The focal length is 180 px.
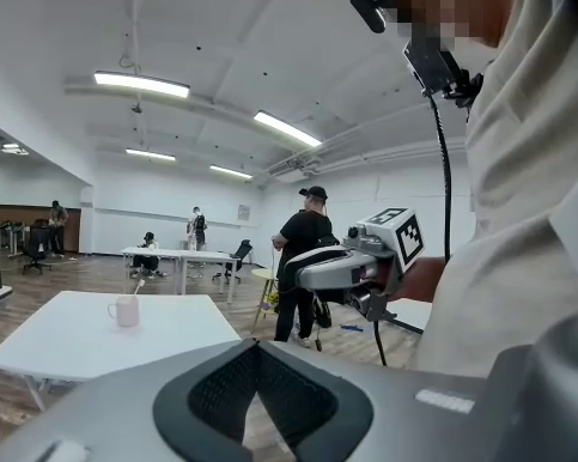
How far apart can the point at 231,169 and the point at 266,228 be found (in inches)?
91.46

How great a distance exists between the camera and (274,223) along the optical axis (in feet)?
18.986

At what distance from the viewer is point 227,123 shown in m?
3.121

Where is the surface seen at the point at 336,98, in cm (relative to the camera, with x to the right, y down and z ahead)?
(87.7, -223.8, 278.9)

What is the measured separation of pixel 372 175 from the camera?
11.388ft

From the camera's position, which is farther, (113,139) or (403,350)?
(113,139)

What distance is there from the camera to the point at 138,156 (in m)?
4.027

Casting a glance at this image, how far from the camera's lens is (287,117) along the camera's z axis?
11.133 feet

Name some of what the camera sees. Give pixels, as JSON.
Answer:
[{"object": "table", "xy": [65, 339]}]

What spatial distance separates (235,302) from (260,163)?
13.497 ft

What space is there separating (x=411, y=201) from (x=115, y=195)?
699.6 centimetres

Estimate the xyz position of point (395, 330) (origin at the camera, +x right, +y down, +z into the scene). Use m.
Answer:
(1.713, 1.477, 2.434)

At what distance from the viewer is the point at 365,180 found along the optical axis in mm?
3579

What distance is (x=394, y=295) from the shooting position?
24.7 cm

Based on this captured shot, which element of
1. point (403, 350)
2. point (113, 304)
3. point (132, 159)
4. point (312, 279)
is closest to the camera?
point (312, 279)

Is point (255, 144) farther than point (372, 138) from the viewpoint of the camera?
Yes

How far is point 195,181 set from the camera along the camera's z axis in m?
5.127

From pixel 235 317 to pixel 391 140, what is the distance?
12.972 feet
